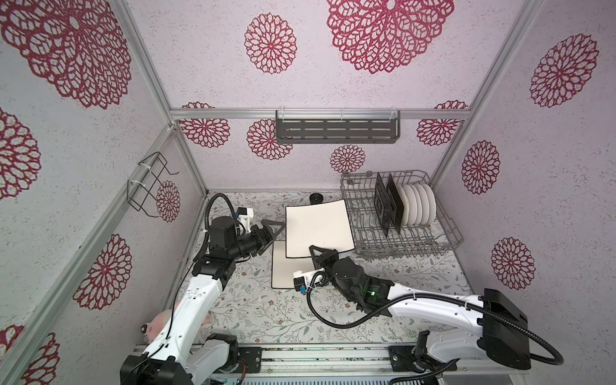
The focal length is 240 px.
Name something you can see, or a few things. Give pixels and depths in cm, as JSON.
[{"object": "grey wire dish rack", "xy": [398, 214], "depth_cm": 98.1}]
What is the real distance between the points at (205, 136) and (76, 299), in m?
0.721
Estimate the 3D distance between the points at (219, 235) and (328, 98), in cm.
67.2
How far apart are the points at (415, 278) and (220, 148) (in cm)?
99.5
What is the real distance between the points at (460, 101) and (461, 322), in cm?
86.1
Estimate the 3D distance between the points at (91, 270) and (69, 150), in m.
0.302
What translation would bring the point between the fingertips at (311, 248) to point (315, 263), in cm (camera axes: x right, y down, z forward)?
1.1, 3.0, -8.8
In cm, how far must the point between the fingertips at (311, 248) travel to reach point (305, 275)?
11.5
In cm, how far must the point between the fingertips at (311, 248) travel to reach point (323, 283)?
13.7
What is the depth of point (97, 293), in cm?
64.2
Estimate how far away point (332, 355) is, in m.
0.768
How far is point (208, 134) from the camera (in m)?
1.031
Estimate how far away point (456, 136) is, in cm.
102.7
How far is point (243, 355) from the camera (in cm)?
75.6
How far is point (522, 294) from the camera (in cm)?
75.3
